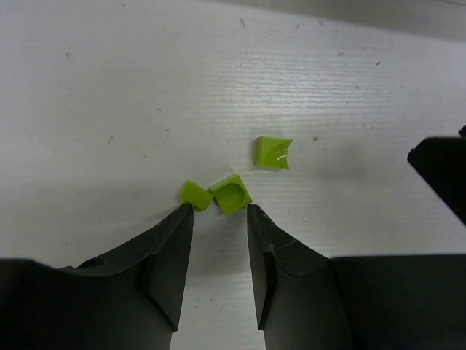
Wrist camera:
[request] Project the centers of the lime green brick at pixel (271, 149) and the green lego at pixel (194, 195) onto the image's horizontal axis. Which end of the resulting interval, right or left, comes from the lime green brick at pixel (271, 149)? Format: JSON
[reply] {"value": "right"}
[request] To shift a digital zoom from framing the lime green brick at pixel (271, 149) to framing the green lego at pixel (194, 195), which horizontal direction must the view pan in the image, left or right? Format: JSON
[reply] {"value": "left"}
